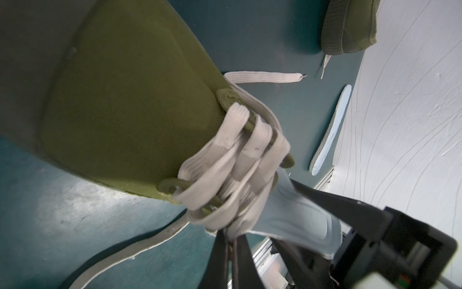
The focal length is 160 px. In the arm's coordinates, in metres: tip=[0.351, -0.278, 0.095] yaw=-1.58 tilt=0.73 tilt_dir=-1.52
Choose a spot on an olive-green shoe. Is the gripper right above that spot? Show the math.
Olive-green shoe: at (350, 21)
Where the gripper would land: (170, 169)
Gap right in the picture: about 0.241 m
Gap up in the picture: about 0.129 m
Picture right, in the arm's axes = (cos(yaw), sin(yaw)) = (cos(-1.58), sin(-1.58)) = (-0.009, -1.000)
Picture up, in the arm's axes = (-sin(yaw), cos(yaw)) = (1.000, -0.009)
Move = gap right * picture right + gap up * picture up = 0.241 * (-0.009, -1.000) + 0.129 * (1.000, -0.009) = (0.127, -0.242) m
Target = tip + move = (0.351, -0.278) + (0.127, -0.242) = (0.478, -0.520) m
Distance to move = sqrt(0.127^2 + (-0.242)^2) = 0.273 m
Lined up (within 0.02 m)? 0.273 >= 0.02, so no
